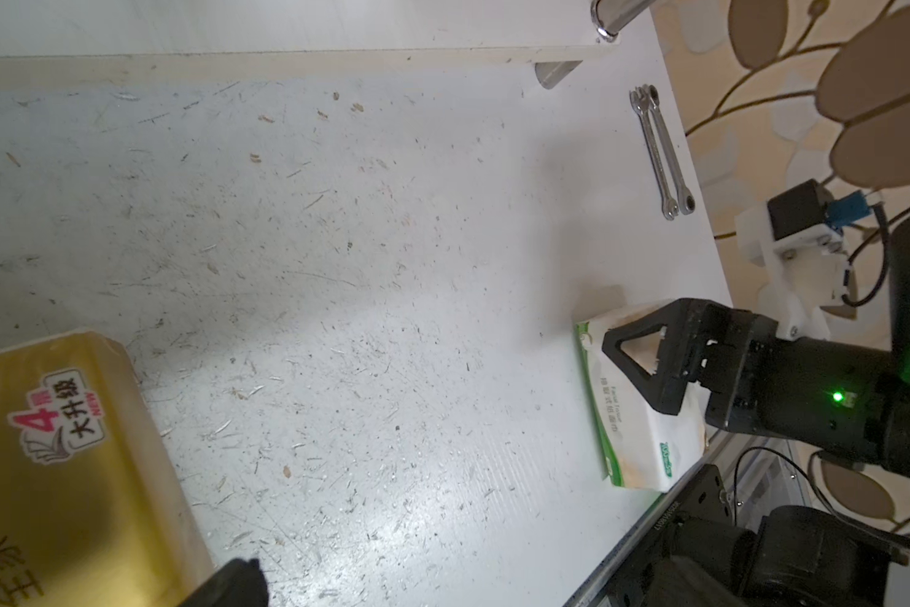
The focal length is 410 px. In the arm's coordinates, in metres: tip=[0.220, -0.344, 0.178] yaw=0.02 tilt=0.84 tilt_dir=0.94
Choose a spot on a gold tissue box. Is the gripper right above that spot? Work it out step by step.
Gold tissue box: at (38, 552)
Spot straight below the gripper: (296, 490)
Offset right in the image ~ -0.088 m
Offset up in the image ~ 0.000 m
Image right, in the arm's axes = (cos(yaw), sin(yaw)) = (cos(0.02), sin(0.02)) = (1.000, 0.020)
Image up, in the arm's axes = (-sin(yaw), cos(yaw)) = (-0.020, 1.000)
Move = offset right * image right + offset up * image up = -0.088 * (1.000, 0.020) + 0.000 * (-0.020, 1.000) = (-0.088, -0.002) m
Goal = tip + move = (0.220, -0.344) + (-0.088, -0.002) = (0.132, -0.346) m
Distance to move = sqrt((-0.088)**2 + (-0.002)**2) = 0.088 m
Lined up (within 0.02 m)? 0.088 >= 0.02, so no
